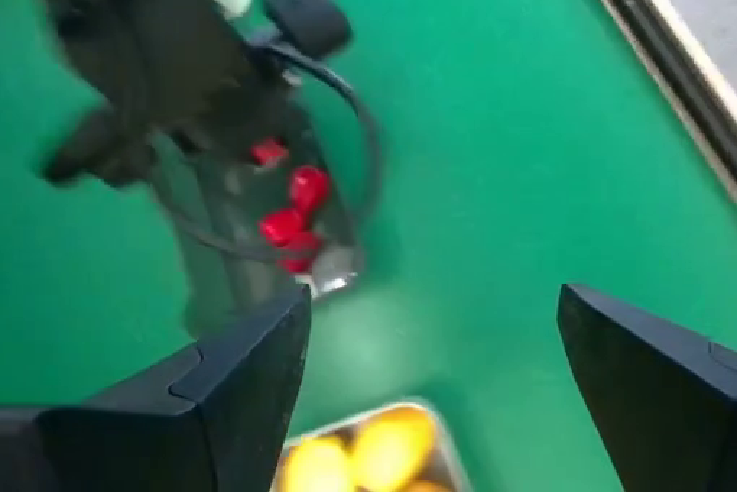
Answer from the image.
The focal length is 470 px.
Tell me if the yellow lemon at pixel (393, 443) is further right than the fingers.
no
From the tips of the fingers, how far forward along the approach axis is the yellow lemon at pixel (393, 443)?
Approximately 15.2 centimetres.
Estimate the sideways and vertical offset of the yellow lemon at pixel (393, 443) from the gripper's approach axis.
1.8 centimetres to the left / 19.2 centimetres down.
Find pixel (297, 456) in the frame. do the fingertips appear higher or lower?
Higher.
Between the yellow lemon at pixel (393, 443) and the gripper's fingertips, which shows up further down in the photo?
The yellow lemon at pixel (393, 443).
